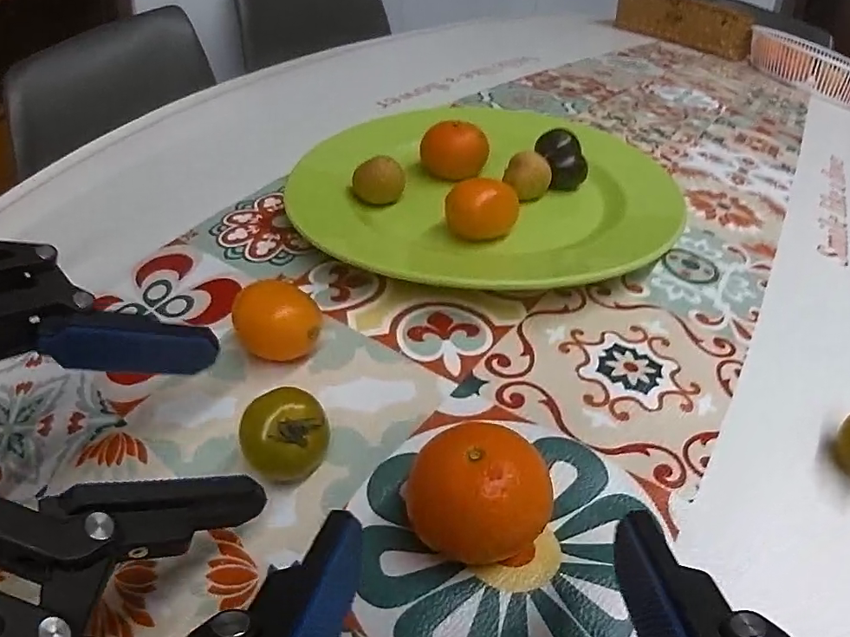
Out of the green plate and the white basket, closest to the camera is the green plate.
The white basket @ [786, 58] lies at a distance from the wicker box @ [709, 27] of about 15 centimetres.
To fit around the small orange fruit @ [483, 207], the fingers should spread 3 centimetres.
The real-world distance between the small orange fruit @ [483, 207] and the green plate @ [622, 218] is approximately 8 centimetres.
